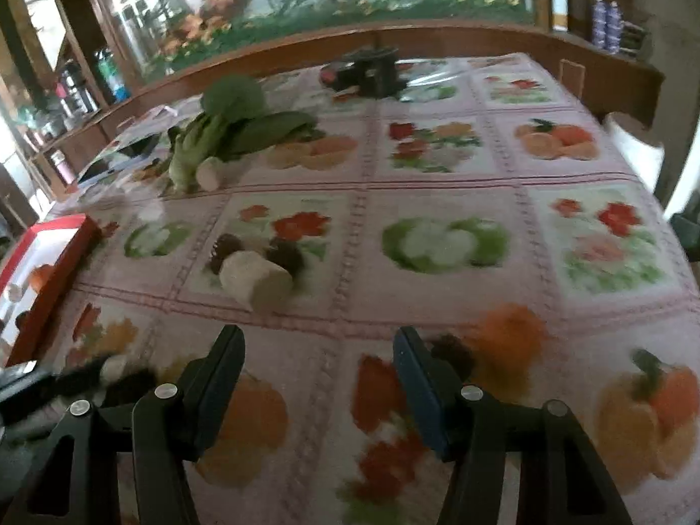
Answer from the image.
Judging by the image, how wide do you think the white chunk at (260, 284) is? Give it in centimetres.
2.8 cm
The dark fruit at (226, 243) and the white chunk at (260, 284): which one is nearer to the camera?
the white chunk
wondering how long the white chunk at (260, 284) is
Give it in centimetres.
4.3 cm
